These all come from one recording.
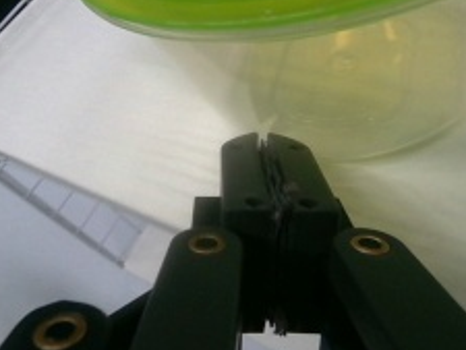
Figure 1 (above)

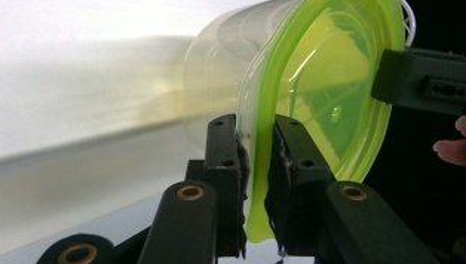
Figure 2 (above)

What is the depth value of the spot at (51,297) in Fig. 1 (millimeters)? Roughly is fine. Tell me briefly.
Estimated at 368 mm.
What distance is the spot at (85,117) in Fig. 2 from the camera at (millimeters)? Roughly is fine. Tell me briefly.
Around 323 mm.
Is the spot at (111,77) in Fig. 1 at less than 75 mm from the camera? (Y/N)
N
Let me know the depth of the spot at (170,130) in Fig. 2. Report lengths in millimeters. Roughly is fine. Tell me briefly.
Looks like 375 mm.
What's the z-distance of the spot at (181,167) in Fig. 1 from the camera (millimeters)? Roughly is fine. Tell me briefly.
Estimated at 139 mm.
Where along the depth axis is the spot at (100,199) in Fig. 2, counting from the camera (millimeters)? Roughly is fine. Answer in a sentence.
I'd say 297 mm.
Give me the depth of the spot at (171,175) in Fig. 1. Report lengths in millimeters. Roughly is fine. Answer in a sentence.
I'd say 138 mm.
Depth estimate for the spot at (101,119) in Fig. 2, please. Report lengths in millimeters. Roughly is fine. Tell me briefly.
333 mm or so.
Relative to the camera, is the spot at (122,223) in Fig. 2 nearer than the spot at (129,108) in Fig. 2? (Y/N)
Y
